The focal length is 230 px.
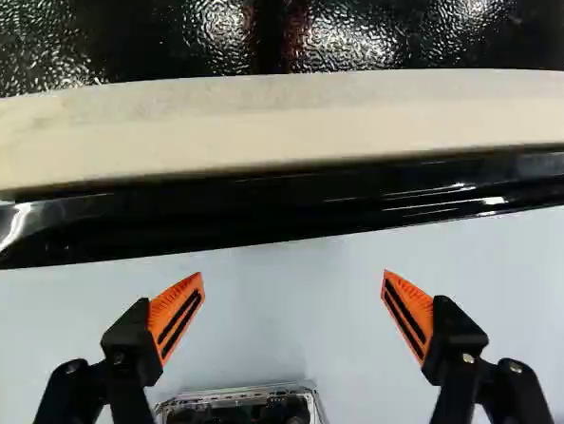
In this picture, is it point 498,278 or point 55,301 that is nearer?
point 55,301

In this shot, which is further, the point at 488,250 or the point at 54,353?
the point at 488,250

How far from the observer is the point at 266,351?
83.1cm

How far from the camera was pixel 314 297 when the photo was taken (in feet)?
2.866

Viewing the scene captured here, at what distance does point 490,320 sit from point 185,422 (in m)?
1.273

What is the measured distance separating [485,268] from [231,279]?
1103 millimetres

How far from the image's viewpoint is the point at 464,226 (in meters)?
0.962

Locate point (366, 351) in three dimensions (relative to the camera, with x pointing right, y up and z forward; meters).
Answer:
(0.340, -0.556, 0.855)

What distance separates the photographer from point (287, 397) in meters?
0.748

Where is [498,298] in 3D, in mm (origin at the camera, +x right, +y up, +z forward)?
(965, -382, 938)

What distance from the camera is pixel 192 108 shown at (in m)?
0.133

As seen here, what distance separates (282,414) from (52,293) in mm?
925

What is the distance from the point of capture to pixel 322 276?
888 mm

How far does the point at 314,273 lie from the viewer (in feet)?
2.910

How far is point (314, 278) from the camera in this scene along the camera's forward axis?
0.884 m

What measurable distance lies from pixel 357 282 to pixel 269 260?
14.59 inches
